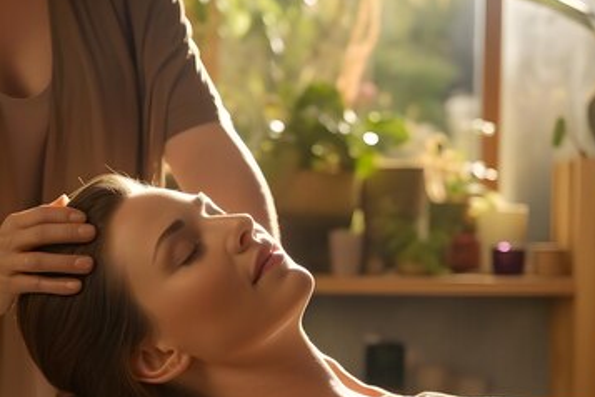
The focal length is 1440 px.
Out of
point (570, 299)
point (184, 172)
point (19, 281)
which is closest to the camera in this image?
point (19, 281)

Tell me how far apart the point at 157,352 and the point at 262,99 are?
227cm

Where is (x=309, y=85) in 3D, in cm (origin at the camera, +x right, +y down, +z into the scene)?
(3, -28, 358)

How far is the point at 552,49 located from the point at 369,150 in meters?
0.59

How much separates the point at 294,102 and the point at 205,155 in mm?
1826

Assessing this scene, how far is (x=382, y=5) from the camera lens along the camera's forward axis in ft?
13.0

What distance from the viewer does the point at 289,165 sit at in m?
3.54

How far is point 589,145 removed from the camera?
378 cm

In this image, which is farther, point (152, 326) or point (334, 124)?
point (334, 124)

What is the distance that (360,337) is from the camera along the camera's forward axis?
12.5ft

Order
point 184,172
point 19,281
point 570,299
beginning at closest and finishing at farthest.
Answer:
point 19,281 < point 184,172 < point 570,299

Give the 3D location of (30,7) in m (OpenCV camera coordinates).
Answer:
(-0.33, -0.23, 1.77)

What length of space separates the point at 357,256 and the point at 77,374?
6.80 ft

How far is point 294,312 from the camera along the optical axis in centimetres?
155

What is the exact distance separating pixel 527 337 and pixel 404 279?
497 millimetres

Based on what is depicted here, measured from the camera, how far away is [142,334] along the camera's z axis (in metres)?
1.55

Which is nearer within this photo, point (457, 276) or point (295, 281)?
point (295, 281)

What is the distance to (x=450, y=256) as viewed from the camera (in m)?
3.64

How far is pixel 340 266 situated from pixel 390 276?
127mm

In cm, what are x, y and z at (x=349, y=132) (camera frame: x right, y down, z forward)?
(13, -16, 362)

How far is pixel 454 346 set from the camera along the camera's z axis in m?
3.84

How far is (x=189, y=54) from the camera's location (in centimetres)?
179
